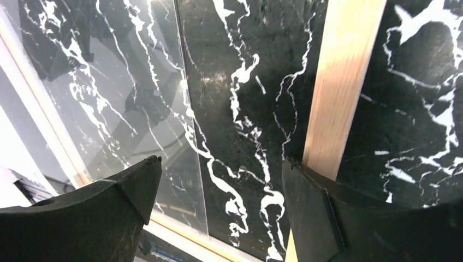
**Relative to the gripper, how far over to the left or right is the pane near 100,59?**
100 mm to the left

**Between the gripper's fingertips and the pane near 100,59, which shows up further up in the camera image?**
the pane near 100,59

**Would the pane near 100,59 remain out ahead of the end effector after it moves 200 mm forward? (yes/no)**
no

